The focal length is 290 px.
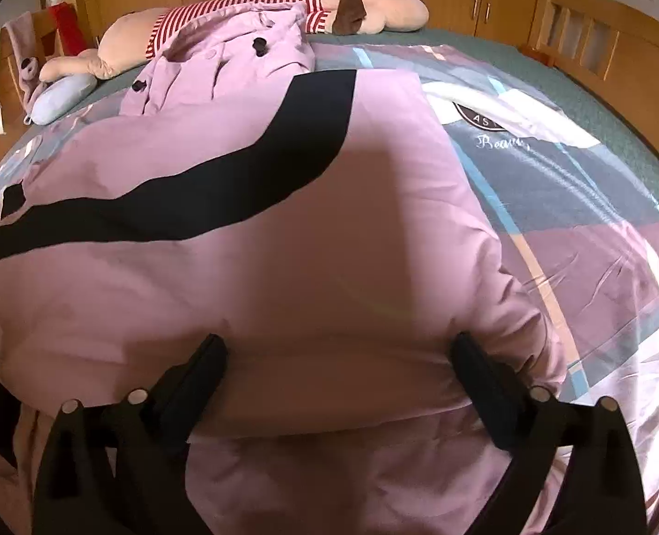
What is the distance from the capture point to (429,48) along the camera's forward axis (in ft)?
1.533

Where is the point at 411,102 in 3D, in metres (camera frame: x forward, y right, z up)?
(0.169, 0.056, 0.114)

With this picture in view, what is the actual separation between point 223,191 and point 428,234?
10.5cm

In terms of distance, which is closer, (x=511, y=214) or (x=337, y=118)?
(x=337, y=118)

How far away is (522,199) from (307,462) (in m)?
0.243

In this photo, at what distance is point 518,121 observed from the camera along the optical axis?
0.284 meters

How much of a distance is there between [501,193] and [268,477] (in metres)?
0.245

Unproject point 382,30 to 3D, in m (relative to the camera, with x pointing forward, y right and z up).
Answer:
(0.601, 0.147, 0.683)

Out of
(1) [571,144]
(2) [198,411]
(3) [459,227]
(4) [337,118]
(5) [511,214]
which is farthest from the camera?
(1) [571,144]

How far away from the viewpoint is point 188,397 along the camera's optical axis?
2.96 inches

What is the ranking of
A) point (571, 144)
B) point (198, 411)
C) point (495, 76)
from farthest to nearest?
point (495, 76), point (571, 144), point (198, 411)

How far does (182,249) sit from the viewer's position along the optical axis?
0.419ft

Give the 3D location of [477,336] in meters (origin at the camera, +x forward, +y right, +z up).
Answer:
(0.103, 0.060, -0.029)

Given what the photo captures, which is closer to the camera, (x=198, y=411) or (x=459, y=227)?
(x=198, y=411)

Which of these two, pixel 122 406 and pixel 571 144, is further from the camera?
pixel 571 144

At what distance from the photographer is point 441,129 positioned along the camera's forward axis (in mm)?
167

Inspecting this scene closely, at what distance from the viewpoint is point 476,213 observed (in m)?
0.132

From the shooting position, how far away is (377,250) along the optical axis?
12.3cm

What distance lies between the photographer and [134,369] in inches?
3.77

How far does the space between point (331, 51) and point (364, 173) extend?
42.0 centimetres

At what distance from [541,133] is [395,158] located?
0.307 metres

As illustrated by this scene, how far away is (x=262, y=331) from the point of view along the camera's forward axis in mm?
109

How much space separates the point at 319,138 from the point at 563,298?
19.2cm
